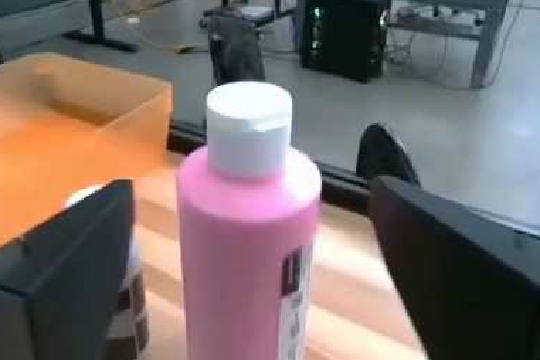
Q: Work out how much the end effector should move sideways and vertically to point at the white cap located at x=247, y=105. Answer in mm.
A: left by 1, up by 9
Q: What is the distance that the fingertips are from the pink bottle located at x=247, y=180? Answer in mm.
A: 32
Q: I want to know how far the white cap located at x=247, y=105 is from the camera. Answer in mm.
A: 141
